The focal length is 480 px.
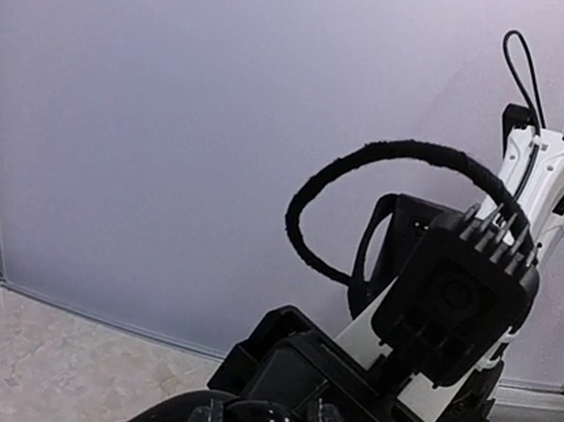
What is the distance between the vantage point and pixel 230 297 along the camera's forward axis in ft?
2.322

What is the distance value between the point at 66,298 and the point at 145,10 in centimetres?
51.0

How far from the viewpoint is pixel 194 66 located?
0.614 metres

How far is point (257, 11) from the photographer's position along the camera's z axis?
574 mm

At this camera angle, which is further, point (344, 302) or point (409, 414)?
point (344, 302)

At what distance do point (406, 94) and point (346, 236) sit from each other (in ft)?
0.662

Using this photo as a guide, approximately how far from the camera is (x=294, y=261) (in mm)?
665

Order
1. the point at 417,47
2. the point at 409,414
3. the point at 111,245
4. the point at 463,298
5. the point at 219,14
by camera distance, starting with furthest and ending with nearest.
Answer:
the point at 111,245
the point at 219,14
the point at 417,47
the point at 409,414
the point at 463,298

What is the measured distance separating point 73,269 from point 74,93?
298 mm

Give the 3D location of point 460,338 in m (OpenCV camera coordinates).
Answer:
(0.050, 0.036, 0.126)

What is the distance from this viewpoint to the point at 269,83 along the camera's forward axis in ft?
1.968

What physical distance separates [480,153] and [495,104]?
6.4 centimetres

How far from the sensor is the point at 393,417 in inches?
6.35

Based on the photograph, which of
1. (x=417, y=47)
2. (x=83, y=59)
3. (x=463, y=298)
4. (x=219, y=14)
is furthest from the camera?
(x=83, y=59)

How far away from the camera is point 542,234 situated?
0.393 metres

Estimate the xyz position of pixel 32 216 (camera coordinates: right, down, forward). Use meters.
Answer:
(-0.428, 0.013, 0.754)

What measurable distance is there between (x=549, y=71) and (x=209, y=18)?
0.439 meters

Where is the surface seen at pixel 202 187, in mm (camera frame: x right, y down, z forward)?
(-110, -32, 664)

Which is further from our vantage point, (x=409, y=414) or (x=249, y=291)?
(x=249, y=291)

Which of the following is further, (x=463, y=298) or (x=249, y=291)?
(x=249, y=291)

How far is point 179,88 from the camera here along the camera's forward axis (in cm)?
62.8

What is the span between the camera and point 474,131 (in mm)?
561

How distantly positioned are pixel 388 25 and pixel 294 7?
0.389ft
